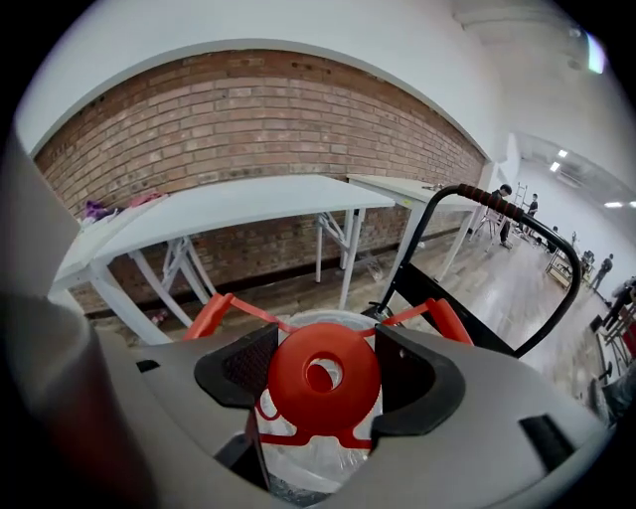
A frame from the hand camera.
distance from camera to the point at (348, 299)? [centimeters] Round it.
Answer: around 101 cm
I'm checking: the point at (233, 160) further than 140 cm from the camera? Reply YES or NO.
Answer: NO
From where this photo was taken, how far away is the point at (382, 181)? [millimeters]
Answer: around 696 mm
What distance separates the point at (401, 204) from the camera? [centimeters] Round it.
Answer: around 59 cm
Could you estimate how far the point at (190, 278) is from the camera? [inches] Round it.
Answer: around 28 in
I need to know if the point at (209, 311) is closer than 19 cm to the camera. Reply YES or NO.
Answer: YES
